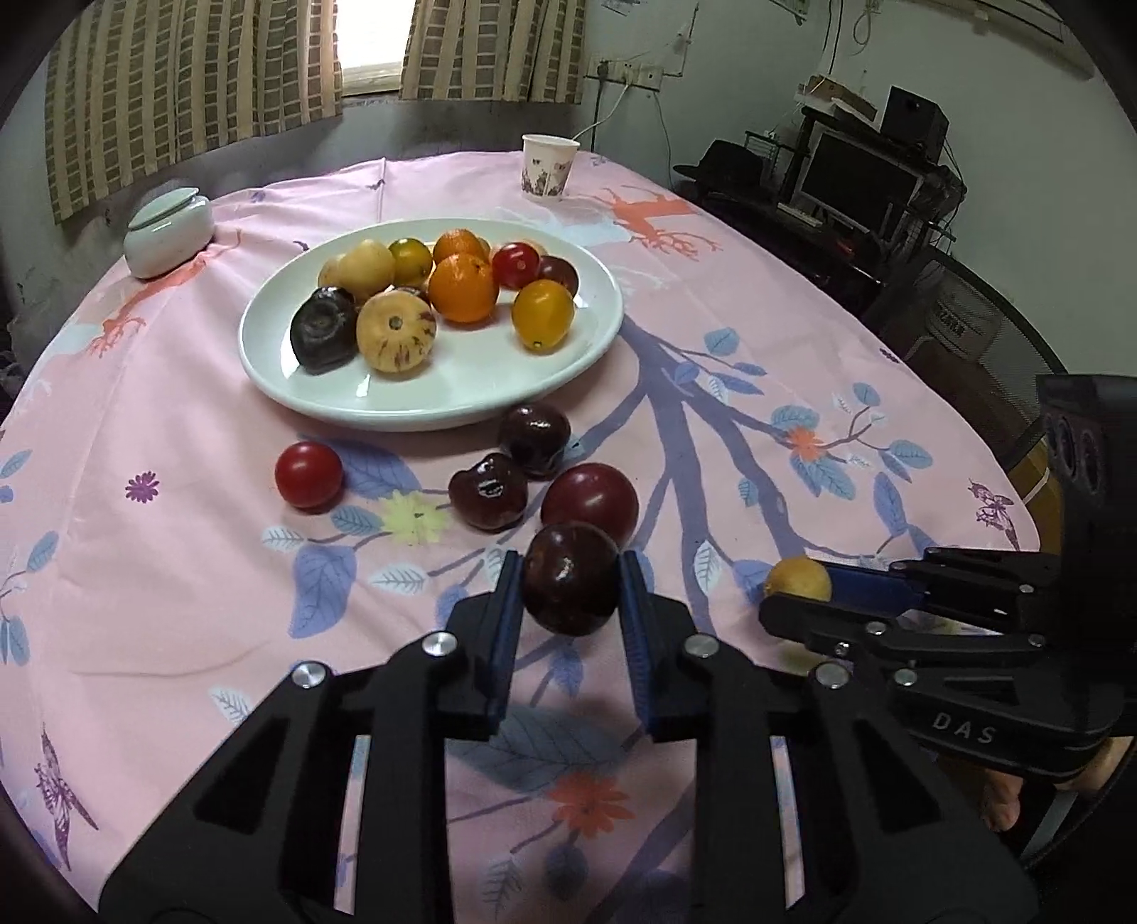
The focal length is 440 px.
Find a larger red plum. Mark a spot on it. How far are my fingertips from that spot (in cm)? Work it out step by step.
Where the fingertips would meet: at (567, 565), depth ≈ 13.1 cm
Larger red plum: at (589, 503), depth ≈ 16.6 cm
Ahead = object depth - fingertip depth = 16.6 - 13.1 = 3.5 cm
Right of the fingertips ≈ 0.8 cm
Down from the fingertips ≈ -1.5 cm
Total distance = √(ahead² + right² + down²) = √(3.5² + 0.8² + (-1.5)²) = 3.9 cm
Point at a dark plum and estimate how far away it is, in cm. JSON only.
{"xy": [570, 586], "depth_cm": 10.7}
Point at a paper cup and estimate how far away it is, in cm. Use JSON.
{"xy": [548, 166], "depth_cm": 45.0}
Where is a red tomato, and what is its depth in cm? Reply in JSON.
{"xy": [308, 474], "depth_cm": 16.3}
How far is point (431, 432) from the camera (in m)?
0.216
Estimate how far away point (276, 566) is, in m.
0.154
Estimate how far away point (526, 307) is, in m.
0.246
